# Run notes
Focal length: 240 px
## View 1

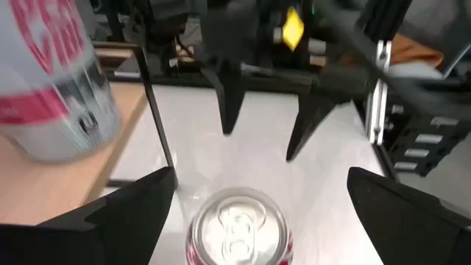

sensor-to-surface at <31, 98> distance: 0.10 metres
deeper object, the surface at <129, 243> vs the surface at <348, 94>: the surface at <348, 94>
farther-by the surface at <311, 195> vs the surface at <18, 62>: 0.20 metres
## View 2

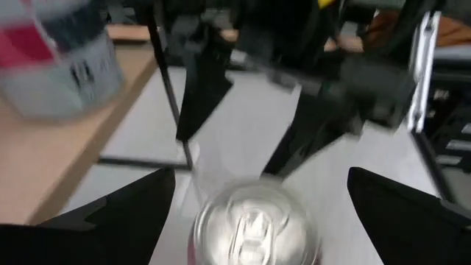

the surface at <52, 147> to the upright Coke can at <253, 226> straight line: 0.10 metres
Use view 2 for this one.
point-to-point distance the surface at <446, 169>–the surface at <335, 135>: 0.50 metres
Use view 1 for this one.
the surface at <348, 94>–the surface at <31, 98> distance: 0.18 metres
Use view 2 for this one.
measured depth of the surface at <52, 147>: 0.11 metres
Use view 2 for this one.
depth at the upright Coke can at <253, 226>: 0.13 metres
